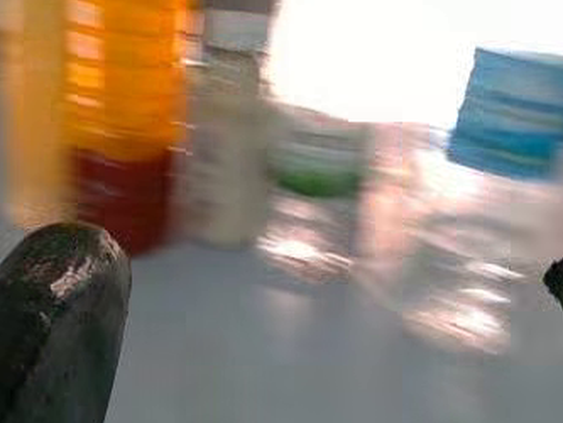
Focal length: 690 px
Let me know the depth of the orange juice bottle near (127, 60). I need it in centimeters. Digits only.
36.9
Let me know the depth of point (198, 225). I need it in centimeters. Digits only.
43.2
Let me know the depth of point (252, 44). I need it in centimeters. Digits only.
38.4
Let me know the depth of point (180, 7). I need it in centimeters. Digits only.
37.6
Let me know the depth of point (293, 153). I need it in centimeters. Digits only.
38.7
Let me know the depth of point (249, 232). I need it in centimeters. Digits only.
42.5
